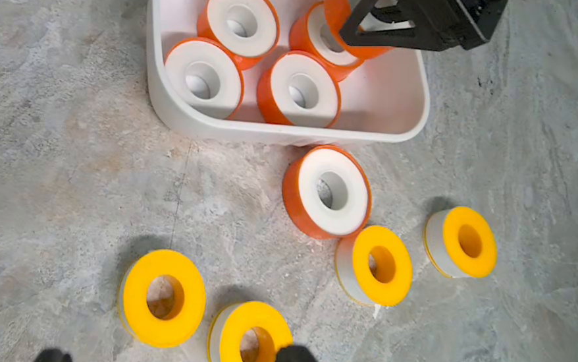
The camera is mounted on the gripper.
i need the depth for the surface at x=78, y=253
Answer in cm. Answer: Looks like 29.7 cm.
Under 16 cm from the camera, the surface at x=232, y=330? Return a boolean. Answer: False
Estimate how far from the lens the surface at x=294, y=273 is. Answer in cm. Answer: Its depth is about 38.4 cm.
